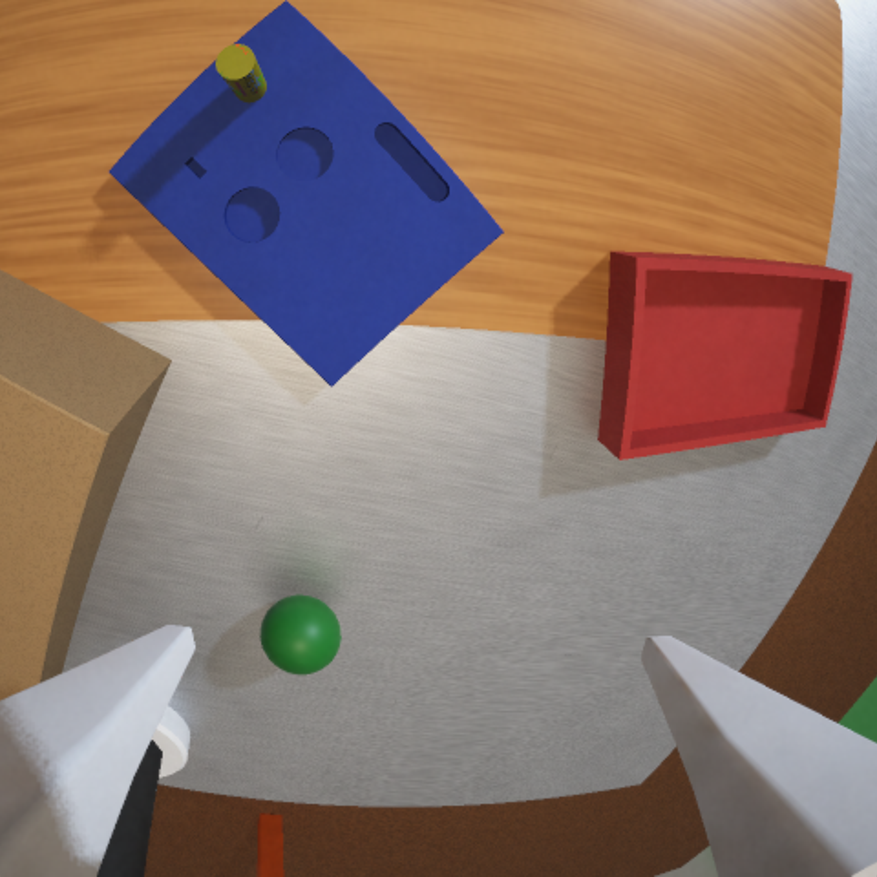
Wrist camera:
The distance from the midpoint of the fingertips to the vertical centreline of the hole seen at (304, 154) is 9 cm.
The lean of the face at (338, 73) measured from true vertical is 90°.
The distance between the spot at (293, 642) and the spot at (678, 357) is 24 cm.
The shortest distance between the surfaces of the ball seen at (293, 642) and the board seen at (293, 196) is 11 cm.
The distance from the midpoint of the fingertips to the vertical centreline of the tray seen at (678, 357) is 20 cm.
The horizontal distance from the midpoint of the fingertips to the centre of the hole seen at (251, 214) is 8 cm.
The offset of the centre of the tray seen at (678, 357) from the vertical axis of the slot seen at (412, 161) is 19 cm.
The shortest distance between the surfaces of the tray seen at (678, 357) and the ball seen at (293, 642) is 16 cm.
